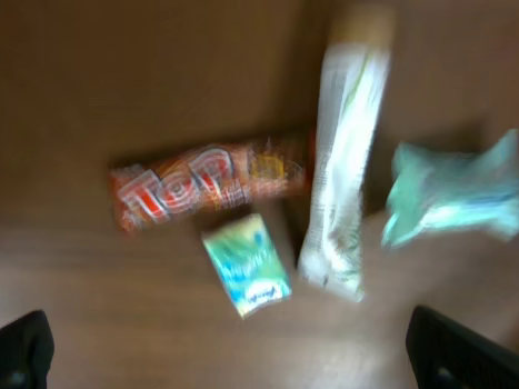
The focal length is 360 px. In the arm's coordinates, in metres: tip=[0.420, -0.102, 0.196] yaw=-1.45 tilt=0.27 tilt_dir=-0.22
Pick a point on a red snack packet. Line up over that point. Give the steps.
Red snack packet: pixel (222, 176)
Going straight down, the gripper lands at: (208, 194)
Gap right in the image ≈ 0.012 m
Gap up in the image ≈ 0.015 m
Image right, in the arm's axes = (cos(yaw), sin(yaw)) = (cos(-1.45), sin(-1.45)) = (0.121, -0.993)
Image up, in the arm's axes = (-sin(yaw), cos(yaw)) = (0.993, 0.121)
Move = gap right × image right + gap up × image up = 0.012 × (0.121, -0.993) + 0.015 × (0.993, 0.121) = (0.016, -0.010) m
Target = tip + move = (0.420, -0.102) + (0.016, -0.010) = (0.436, -0.112) m
Length of the move = √(0.016² + (-0.010)²) = 0.019 m
Already lined up (within 0.02 m)? 0.019 < 0.02, so yes
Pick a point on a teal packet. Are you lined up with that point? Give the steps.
Teal packet: pixel (239, 246)
Going straight down, the gripper lands at: (208, 194)
Gap right in the image ≈ 0.026 m
Gap up in the image ≈ -0.042 m
Image right, in the arm's axes = (cos(yaw), sin(yaw)) = (cos(-1.45), sin(-1.45)) = (0.121, -0.993)
Image up, in the arm's axes = (-sin(yaw), cos(yaw)) = (0.993, 0.121)
Move = gap right × image right + gap up × image up = 0.026 × (0.121, -0.993) + (-0.042) × (0.993, 0.121) = (-0.039, -0.031) m
Target = tip + move = (0.420, -0.102) + (-0.039, -0.031) = (0.381, -0.133) m
Length of the move = √((-0.039)² + (-0.031)²) = 0.050 m
Lined up (within 0.02 m)? 0.050 ≥ 0.02, so no
